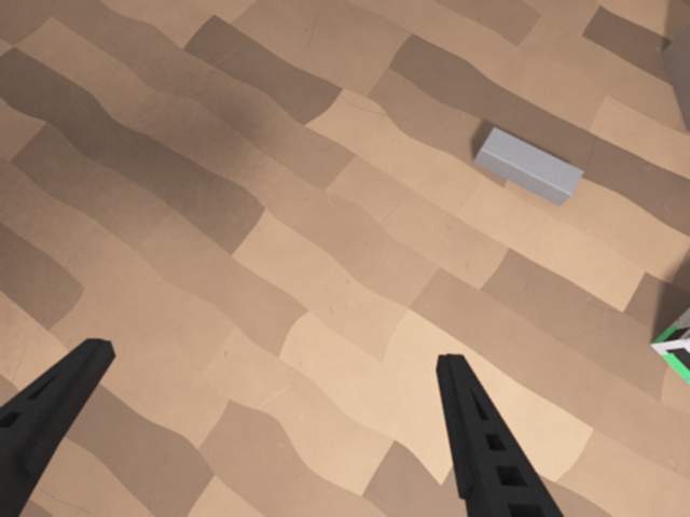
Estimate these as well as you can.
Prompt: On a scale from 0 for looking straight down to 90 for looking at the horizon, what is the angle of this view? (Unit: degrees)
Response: About 17°

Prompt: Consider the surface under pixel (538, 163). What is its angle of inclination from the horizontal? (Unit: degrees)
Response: About 0°

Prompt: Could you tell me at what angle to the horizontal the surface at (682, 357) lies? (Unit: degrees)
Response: About 90°

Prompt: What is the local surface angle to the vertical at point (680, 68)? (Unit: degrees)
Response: About 0°

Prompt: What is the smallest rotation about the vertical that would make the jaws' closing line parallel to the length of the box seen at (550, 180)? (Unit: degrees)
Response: About 29°

